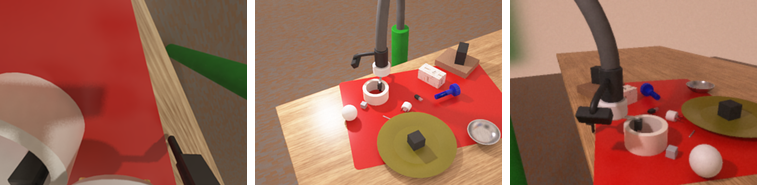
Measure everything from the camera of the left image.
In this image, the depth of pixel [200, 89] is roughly 45.0 inches.
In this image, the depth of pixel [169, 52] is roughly 34.5 inches.
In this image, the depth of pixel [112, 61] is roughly 3.7 inches.
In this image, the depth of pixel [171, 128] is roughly 5.0 inches.
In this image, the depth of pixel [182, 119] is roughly 4.8 inches.
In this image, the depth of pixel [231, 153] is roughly 61.6 inches.
